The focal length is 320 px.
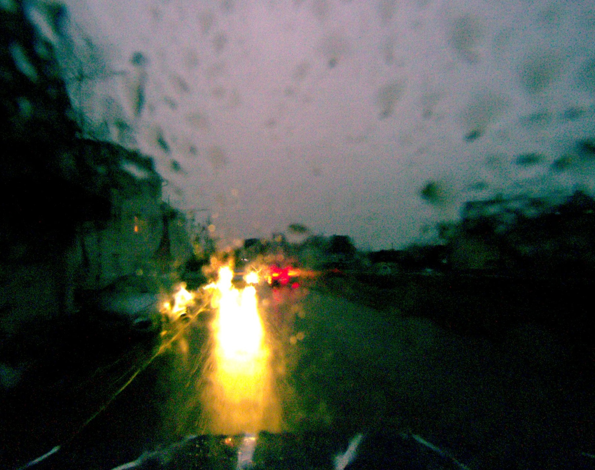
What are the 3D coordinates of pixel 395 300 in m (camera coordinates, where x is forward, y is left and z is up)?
(12.48, -3.54, -2.47)

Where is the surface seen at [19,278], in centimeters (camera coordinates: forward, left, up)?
(710, 694, -105)

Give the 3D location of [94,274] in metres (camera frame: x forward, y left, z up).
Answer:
(14.73, 10.12, -1.89)

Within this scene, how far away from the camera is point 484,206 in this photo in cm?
5162

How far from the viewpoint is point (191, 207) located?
1402 inches

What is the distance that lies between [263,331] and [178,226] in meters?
26.2

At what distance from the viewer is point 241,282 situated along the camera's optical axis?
66.6ft

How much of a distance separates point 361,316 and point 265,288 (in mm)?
14810

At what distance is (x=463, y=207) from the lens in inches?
2045

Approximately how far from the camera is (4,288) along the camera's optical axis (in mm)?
6613

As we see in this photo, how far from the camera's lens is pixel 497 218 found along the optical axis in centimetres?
4826

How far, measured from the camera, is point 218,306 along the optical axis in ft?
45.3

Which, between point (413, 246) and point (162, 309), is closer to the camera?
point (162, 309)

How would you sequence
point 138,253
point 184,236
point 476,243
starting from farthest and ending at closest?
point 476,243, point 184,236, point 138,253

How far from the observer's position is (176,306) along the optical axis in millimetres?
8013

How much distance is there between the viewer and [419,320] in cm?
944

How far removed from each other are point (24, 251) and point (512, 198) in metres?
58.9

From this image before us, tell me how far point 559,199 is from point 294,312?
5289 centimetres

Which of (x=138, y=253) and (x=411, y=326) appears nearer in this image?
(x=411, y=326)

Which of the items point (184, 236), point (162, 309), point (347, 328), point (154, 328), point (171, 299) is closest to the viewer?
point (154, 328)

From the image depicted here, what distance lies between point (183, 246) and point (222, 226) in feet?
18.4

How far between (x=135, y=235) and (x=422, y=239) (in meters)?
27.5

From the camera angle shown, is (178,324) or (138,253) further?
(138,253)
